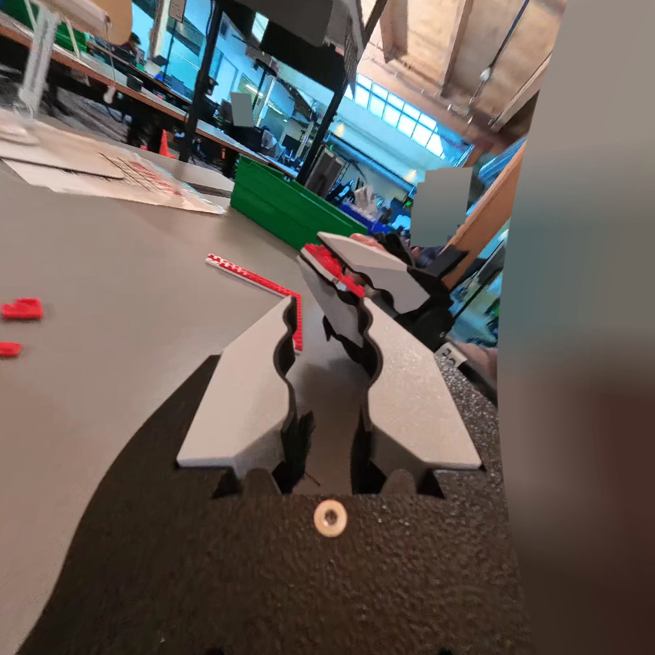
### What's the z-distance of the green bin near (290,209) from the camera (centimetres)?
56.6 centimetres

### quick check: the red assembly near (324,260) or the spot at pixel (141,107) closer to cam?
the red assembly near (324,260)

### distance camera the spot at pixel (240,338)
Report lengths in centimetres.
10.2 centimetres

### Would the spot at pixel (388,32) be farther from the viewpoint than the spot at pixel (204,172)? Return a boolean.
true

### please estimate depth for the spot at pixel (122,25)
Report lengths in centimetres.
38.3 centimetres

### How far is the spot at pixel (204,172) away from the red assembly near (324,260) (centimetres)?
78.3 centimetres

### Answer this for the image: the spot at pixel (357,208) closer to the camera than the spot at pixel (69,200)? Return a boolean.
false

